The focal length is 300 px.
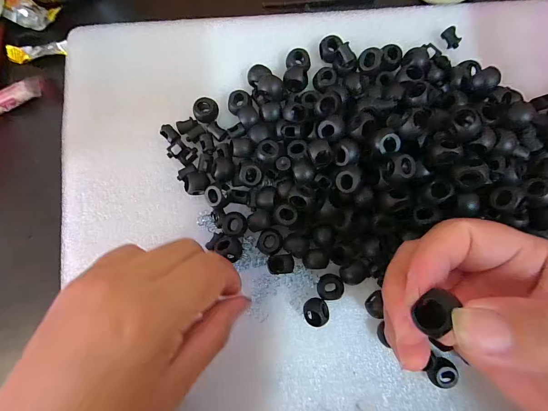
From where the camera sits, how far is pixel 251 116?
8.13 inches

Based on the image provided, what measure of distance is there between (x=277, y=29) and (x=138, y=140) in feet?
0.442

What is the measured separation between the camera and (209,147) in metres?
0.211

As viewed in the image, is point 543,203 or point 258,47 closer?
point 543,203

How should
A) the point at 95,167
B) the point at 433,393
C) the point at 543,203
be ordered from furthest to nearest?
the point at 95,167 > the point at 433,393 > the point at 543,203

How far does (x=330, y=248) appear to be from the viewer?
0.197 m

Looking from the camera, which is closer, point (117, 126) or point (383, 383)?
point (383, 383)

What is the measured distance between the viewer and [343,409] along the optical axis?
0.649 ft

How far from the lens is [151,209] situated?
21.6 cm

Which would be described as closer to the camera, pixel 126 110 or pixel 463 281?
pixel 463 281

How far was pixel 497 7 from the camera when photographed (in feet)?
0.736

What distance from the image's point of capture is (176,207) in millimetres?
215

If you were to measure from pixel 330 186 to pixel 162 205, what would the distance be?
4.75 inches

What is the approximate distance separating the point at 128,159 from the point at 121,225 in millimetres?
49

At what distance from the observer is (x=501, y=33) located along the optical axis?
0.739 feet

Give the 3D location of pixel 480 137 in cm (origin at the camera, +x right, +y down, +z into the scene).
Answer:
(12.0, -3.9, 17.1)

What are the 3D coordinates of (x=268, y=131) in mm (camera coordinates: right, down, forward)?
(-4, -52, 206)

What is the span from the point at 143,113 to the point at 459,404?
0.300m

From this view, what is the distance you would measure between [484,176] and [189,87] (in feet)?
0.673

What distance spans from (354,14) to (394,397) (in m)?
0.277

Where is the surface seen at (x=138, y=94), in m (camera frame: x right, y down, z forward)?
(-0.102, -0.083, 0.223)

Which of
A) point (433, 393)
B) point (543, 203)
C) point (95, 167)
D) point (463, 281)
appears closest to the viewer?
point (463, 281)

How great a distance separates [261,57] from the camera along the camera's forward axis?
0.744ft
